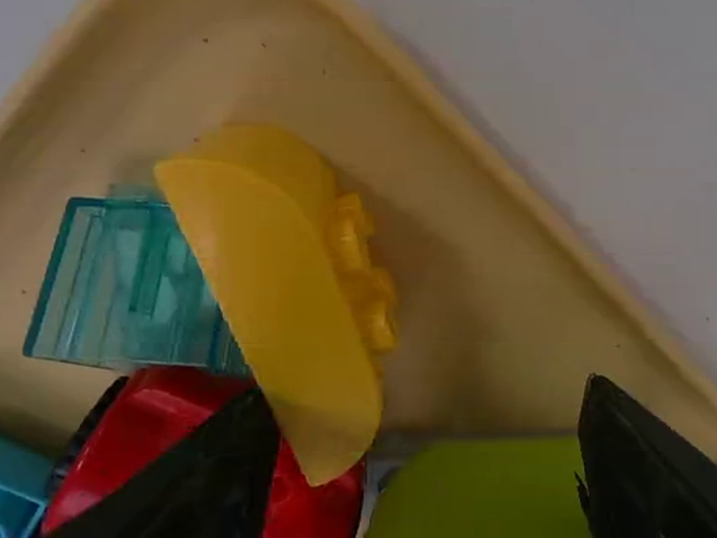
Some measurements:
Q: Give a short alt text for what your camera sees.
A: Colourful toy-like pieces between dark gripper fingers
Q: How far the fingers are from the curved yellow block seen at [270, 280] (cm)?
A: 4 centimetres.
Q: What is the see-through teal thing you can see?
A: It looks like a translucent plastic block with straight edges.
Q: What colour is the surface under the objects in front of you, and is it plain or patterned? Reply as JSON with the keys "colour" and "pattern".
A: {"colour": "tan", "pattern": "plain"}
